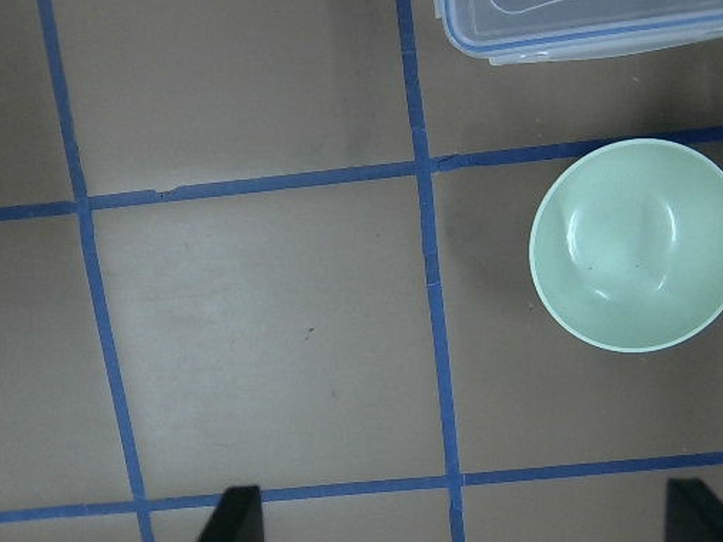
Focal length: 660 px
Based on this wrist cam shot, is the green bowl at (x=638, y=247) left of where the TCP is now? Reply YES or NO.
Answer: NO.
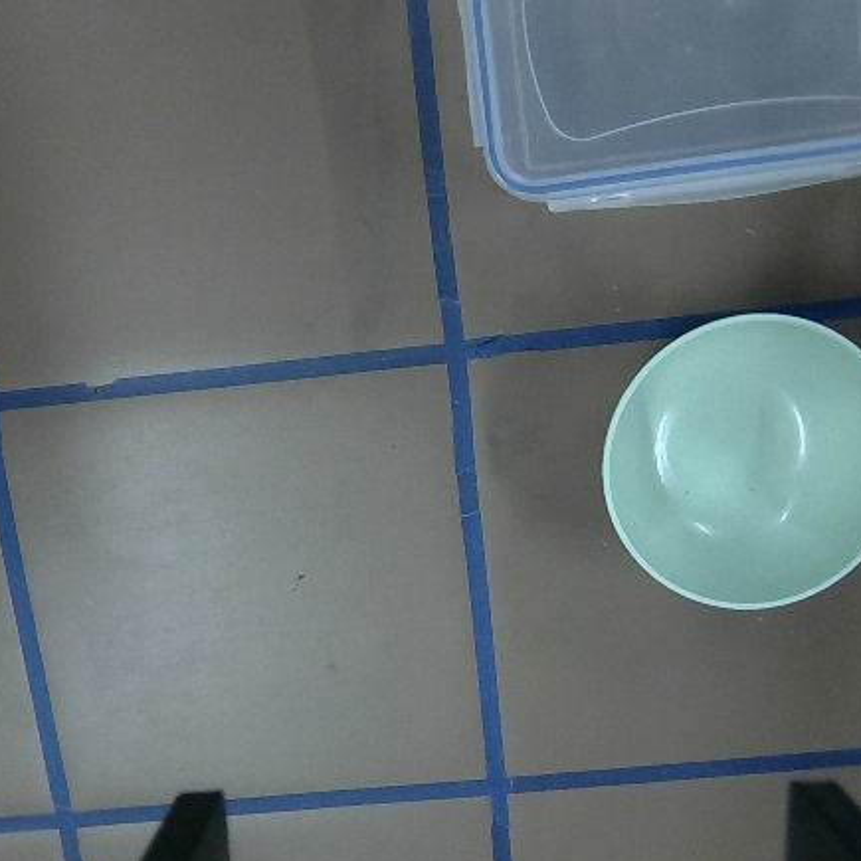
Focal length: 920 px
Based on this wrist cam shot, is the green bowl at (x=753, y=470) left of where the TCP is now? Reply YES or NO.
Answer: NO.
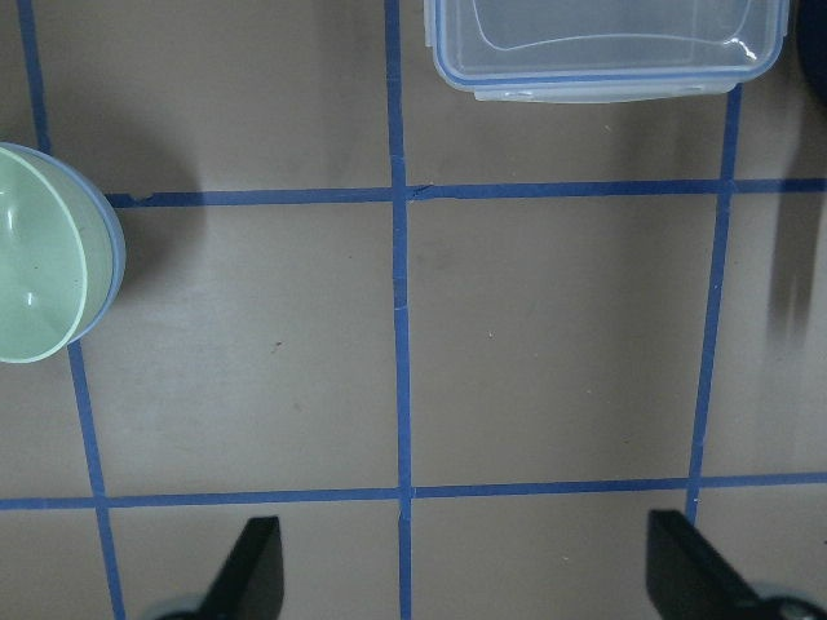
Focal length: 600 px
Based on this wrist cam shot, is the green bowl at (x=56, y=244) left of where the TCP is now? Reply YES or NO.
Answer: YES.
